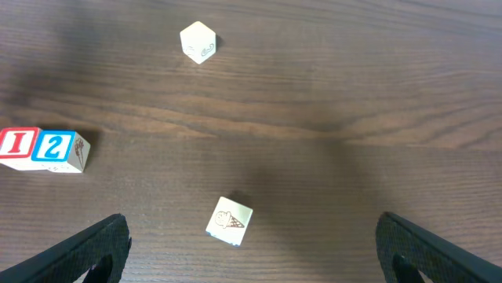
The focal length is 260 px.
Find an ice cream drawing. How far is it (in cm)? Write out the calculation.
Position in the image: (225, 220)
Opposite edges: (215, 220), (238, 220)
Span in the image = 238 − 215 = 23 px
Physical span ≈ 1.8 cm
Distance from the camera = focal length × physical span ÷ span in the image = 260 × 1.8 ÷ 23 = 20.3 cm
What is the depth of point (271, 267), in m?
0.22
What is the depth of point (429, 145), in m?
0.29
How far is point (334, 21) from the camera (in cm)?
36.9
